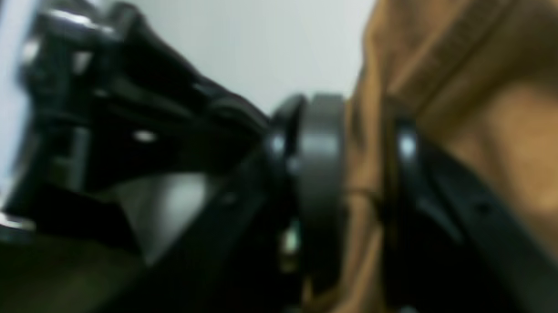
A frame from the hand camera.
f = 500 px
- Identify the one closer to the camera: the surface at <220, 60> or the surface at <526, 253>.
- the surface at <526, 253>
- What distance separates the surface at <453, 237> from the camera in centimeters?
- 7.7 centimetres
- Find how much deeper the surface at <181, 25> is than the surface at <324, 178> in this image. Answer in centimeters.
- 26.2 centimetres
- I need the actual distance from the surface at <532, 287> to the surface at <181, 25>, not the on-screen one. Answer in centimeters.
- 32.6 centimetres
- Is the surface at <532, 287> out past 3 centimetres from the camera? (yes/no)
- yes
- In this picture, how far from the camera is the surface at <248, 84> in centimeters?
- 30.5 centimetres
